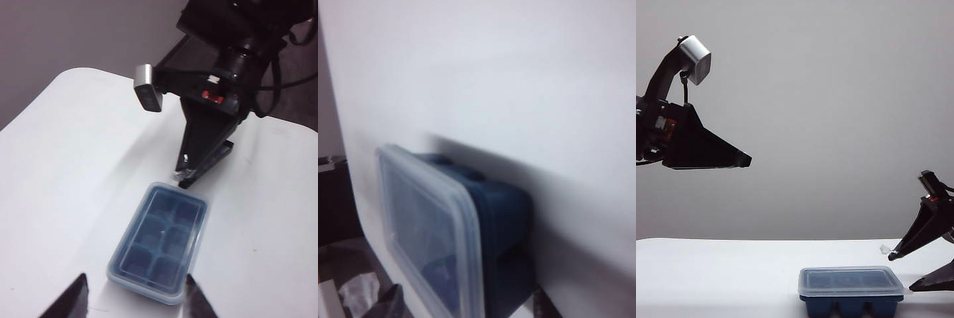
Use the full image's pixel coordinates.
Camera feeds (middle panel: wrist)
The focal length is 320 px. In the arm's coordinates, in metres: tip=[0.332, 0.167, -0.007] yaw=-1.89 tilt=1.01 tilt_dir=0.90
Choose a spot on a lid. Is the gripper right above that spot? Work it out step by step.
Lid: pixel (425, 235)
Where the gripper would land: (578, 246)
Gap right in the image ~ -0.057 m
Gap up in the image ~ -0.012 m (measured in the arm's xy plane; from this camera angle, the point appears above the landing spot)
Image right, in the arm's axes = (cos(yaw), sin(yaw)) = (cos(-1.89), sin(-1.89)) = (-0.314, -0.949)
Image up, in the arm's axes = (-sin(yaw), cos(yaw)) = (0.949, -0.314)
Move = gap right * image right + gap up * image up = -0.057 * (-0.314, -0.949) + (-0.012) * (0.949, -0.314) = (0.007, 0.058) m
Goal = tip + move = (0.332, 0.167) + (0.007, 0.058) = (0.339, 0.225) m
Length of the move = sqrt(0.007**2 + 0.058**2) = 0.058 m
Lined up (within 0.02 m)? 0.058 >= 0.02, so no
